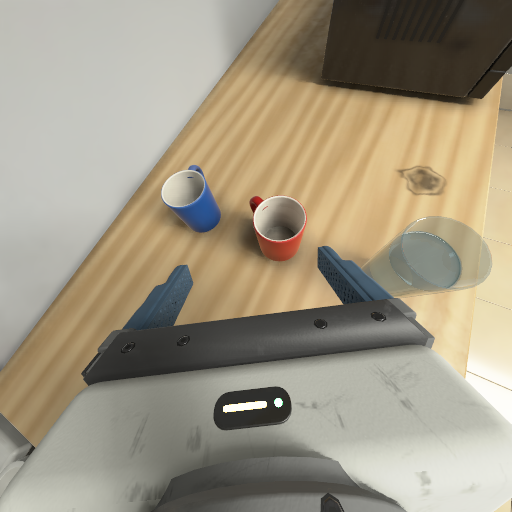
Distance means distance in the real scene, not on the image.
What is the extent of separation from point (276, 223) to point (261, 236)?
10.2 centimetres

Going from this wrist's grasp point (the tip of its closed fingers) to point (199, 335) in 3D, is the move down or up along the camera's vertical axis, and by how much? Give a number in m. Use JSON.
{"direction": "down", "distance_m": 0.021}

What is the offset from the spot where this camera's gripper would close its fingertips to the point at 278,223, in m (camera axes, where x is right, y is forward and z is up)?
(0.045, 0.196, 0.071)

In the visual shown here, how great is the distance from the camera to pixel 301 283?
33.4 centimetres

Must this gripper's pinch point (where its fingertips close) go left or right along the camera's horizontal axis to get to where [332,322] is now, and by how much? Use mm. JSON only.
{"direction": "right", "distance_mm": 30}

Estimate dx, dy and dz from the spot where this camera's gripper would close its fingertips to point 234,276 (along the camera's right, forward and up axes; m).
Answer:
(-0.038, 0.190, -0.030)

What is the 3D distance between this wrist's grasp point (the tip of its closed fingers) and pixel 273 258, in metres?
0.18

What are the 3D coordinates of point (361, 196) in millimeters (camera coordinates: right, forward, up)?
(212, 378, 120)

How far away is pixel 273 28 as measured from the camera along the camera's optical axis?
2.069 feet

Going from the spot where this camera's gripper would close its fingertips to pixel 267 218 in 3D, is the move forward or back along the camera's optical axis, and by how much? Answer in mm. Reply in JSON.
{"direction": "forward", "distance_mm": 169}

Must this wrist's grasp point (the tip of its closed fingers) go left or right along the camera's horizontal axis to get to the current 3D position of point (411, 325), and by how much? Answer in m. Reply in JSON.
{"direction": "right", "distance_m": 0.054}

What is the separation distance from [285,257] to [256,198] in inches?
4.38

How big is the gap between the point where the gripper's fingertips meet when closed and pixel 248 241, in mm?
214

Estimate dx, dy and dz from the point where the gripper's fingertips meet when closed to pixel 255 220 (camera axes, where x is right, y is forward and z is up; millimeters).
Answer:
(1, 121, 62)

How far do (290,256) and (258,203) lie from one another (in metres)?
0.11

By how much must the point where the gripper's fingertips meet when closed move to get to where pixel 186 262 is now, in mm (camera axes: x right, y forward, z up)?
(-137, 212, -5)

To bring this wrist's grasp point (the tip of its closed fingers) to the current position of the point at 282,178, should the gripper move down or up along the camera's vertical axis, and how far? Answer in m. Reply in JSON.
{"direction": "up", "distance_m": 0.181}

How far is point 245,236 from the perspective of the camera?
37.9cm

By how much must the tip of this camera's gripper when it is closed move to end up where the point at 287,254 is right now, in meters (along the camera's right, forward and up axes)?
(0.055, 0.152, 0.011)

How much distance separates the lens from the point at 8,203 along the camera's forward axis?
285 millimetres
